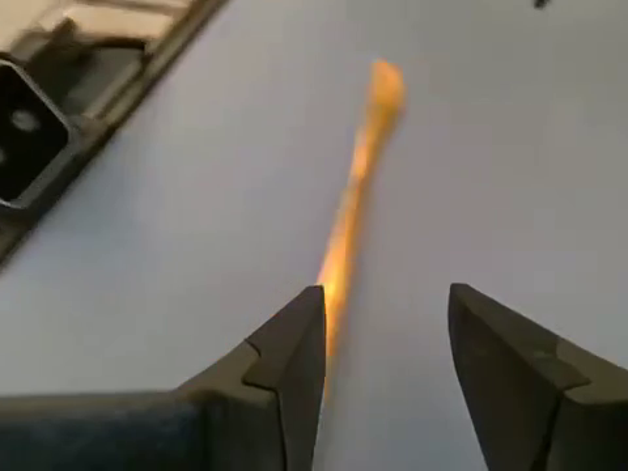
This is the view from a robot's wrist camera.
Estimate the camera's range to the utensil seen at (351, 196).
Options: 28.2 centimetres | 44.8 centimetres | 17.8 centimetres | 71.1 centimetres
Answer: 17.8 centimetres
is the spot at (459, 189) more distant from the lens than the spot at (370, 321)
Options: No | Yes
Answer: Yes
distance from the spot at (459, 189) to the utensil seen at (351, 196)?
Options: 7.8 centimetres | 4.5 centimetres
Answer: 4.5 centimetres
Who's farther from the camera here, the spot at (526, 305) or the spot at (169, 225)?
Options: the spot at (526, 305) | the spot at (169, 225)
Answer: the spot at (169, 225)
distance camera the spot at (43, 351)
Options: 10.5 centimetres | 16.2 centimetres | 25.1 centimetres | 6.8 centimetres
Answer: 16.2 centimetres
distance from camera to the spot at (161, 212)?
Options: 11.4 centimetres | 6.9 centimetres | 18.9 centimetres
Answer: 18.9 centimetres
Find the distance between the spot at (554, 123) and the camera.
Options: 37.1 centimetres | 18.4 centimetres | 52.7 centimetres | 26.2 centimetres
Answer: 18.4 centimetres
